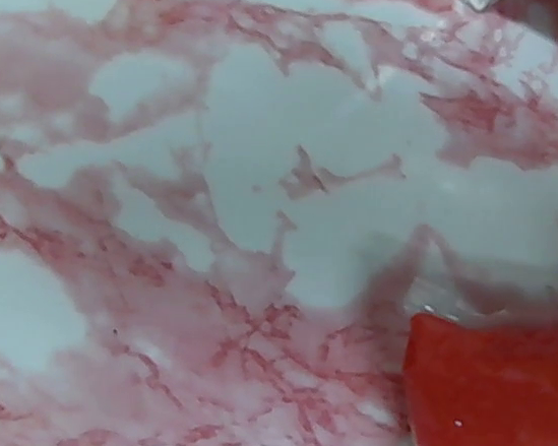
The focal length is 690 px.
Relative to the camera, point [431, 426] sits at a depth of 221 millimetres.
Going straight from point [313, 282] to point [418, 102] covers 90 millimetres.
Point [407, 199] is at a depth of 269 millimetres.
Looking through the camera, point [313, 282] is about 251 millimetres away.
